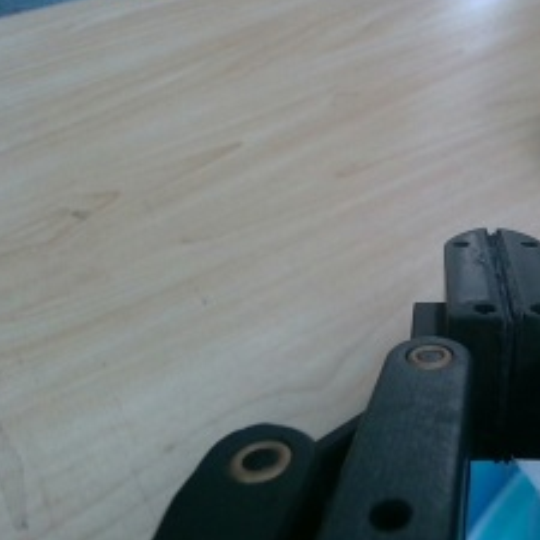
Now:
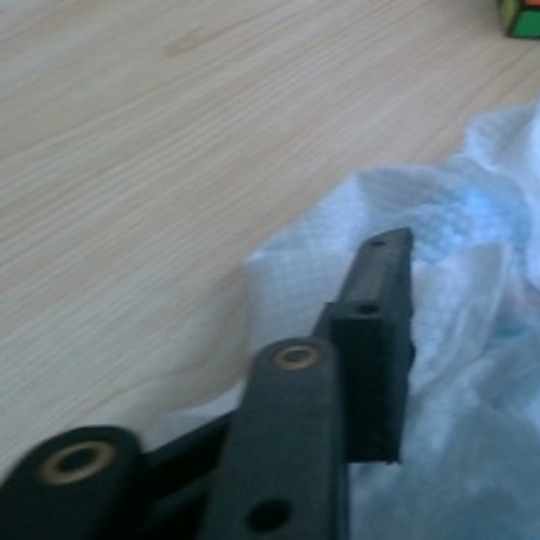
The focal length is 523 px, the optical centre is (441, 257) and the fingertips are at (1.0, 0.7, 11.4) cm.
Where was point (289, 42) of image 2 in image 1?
[418, 174]
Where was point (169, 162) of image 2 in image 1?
[323, 248]
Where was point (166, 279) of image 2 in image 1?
[308, 326]
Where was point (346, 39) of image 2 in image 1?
[459, 175]
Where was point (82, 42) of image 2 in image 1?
[285, 164]
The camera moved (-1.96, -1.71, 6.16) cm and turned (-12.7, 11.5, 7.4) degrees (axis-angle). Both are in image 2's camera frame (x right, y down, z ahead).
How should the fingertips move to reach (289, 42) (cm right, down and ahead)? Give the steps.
In image 1: (418, 174)
Lens distortion: small, but there's too little parallax to triangulate reliably
Depth by eye: about 22.3 cm
Right of the camera: about -6.6 cm
Down from the camera: about -9.3 cm
From the fingertips = (right, down, depth) - fingertips = (-6.6, -9.3, 22.3) - (1.0, 0.7, 11.4) = (-7.6, -10.0, 10.9) cm
Would the fingertips close on that exact spot? no
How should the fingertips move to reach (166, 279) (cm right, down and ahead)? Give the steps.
In image 1: (308, 326)
Lens distortion: small
With the camera's turn undone = (308, 326) rotated by (12.7, -11.5, -7.4) degrees = (193, 235)
Parallax in y = 235 - 279 = -44 px
Pixels from centre = 235 - 257 = -22 px
Depth = (focal length * move down - pixels from centre * move ahead) / parallax = (523 * (-1.71) - (-22) * 6.16) / (-44) = (-894.33 - (-135.52)) / (-44) = -758.81 / (-44) = 17.2 cm
Right of the camera = (x - centre x) * depth / focal length = (166 - 441) * 17.2 / 523 = -9.0 cm
Down from the camera = (y - centre y) * depth / focal length = (279 - 257) * 17.2 / 523 = 0.7 cm
From the fingertips = (right, down, depth) - fingertips = (-9.0, 0.7, 17.2) - (1.0, 0.7, 11.4) = (-10.0, 0.0, 5.8) cm
Would the fingertips close on that exact spot? no
